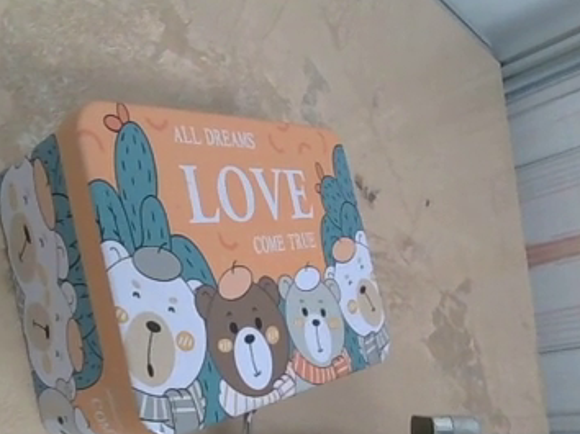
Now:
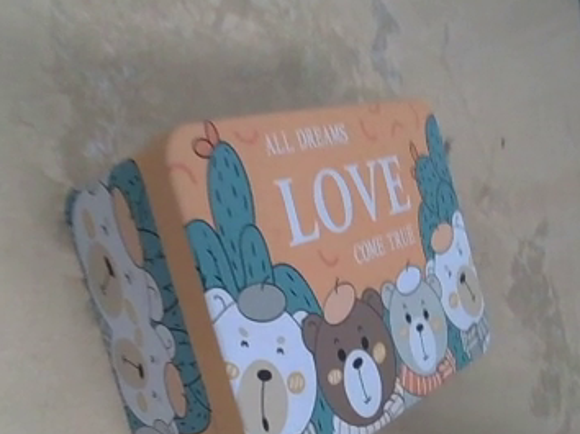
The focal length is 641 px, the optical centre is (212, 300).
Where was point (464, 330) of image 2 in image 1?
[362, 335]
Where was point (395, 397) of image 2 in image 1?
[286, 378]
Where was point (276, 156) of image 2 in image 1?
[182, 144]
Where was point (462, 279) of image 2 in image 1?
[363, 290]
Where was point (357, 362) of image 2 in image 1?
[249, 338]
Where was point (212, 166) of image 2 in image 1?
[120, 139]
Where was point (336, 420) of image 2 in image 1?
[224, 384]
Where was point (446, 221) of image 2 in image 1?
[349, 237]
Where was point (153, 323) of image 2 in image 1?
[59, 282]
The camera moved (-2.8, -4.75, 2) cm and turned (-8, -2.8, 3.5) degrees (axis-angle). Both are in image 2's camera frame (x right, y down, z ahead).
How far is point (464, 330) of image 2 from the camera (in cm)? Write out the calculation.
In image 1: (362, 335)
Lens distortion: small
Without the rotation = (362, 335) rotated by (8, 2.8, -3.5) degrees = (395, 235)
Disparity in y = 235 - 330 = -95 px
Pixels from centre = 235 - 300 = -65 px
Depth = (focal length * move down - pixels from centre * move ahead) / disparity = (641 * (-4.75) - (-65) * 2) / (-95) = (-3044.75 - (-130)) / (-95) = -2914.75 / (-95) = 30.7 cm
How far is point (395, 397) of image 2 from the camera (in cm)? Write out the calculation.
In image 1: (286, 378)
Lens distortion: small
Without the rotation = (286, 378) rotated by (8, 2.8, -3.5) degrees = (319, 283)
Disparity in y = 283 - 397 = -114 px
Pixels from centre = 283 - 300 = -17 px
Depth = (focal length * move down - pixels from centre * move ahead) / disparity = (641 * (-4.75) - (-17) * 2) / (-114) = (-3044.75 - (-34)) / (-114) = -3010.75 / (-114) = 26.4 cm
